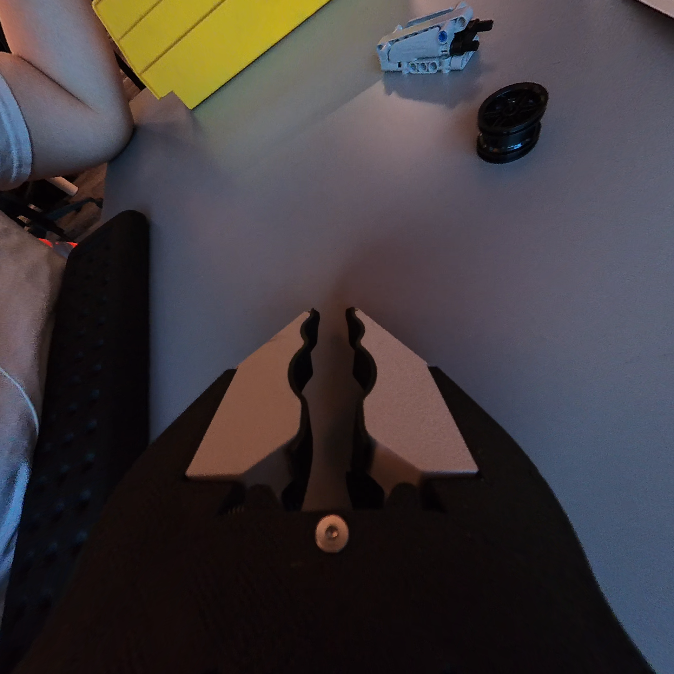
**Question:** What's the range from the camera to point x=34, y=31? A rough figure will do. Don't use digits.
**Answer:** twenty-eight centimetres

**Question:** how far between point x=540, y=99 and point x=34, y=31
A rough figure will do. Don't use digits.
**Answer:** forty-seven centimetres

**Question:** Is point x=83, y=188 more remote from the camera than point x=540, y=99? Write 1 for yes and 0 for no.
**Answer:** 1

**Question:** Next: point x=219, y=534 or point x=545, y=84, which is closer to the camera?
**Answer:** point x=219, y=534

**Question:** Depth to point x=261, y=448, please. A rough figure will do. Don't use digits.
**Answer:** seven centimetres

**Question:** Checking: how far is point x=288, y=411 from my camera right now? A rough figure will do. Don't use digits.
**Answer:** eight centimetres

